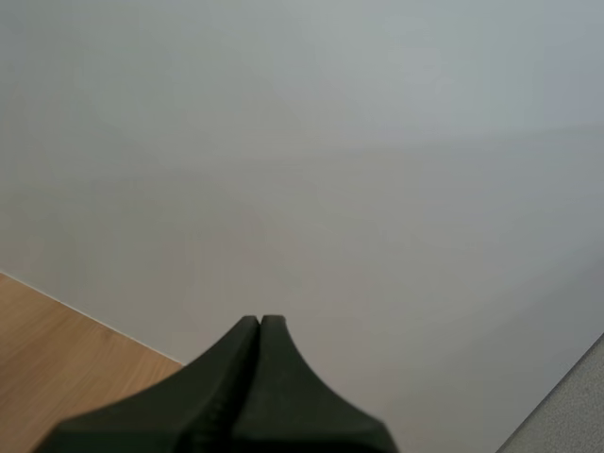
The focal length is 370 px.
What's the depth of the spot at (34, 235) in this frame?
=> 41.9 cm
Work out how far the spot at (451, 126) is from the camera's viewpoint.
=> 38.9 cm
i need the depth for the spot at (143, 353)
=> 44.4 cm
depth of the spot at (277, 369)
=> 7.9 cm
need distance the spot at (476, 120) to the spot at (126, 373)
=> 47.2 cm
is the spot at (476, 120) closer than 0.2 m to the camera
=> No
